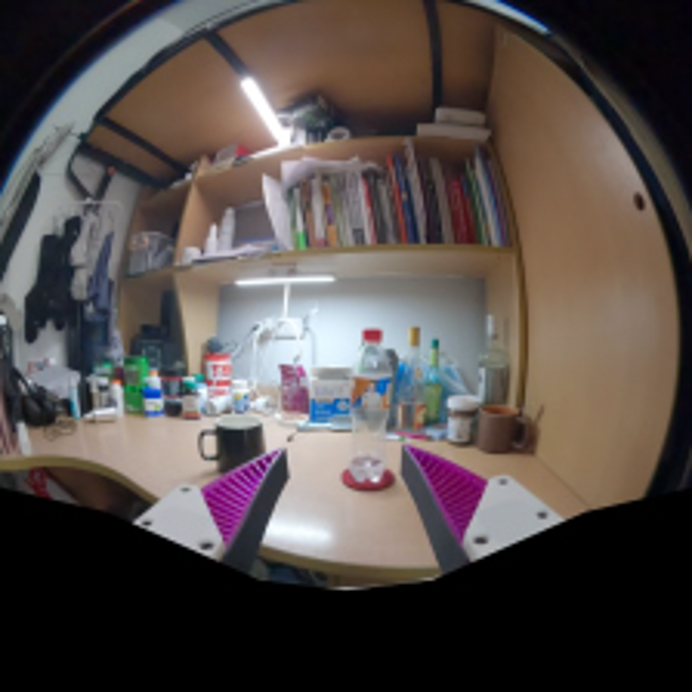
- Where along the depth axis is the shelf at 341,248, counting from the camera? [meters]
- around 0.644 m
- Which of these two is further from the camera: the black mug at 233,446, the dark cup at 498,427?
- the dark cup
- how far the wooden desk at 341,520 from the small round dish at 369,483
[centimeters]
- around 11.0 cm
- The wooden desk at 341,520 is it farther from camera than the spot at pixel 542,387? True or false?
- false
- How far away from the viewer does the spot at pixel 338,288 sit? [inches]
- around 40.8 in
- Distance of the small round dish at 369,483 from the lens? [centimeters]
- around 40.8 cm
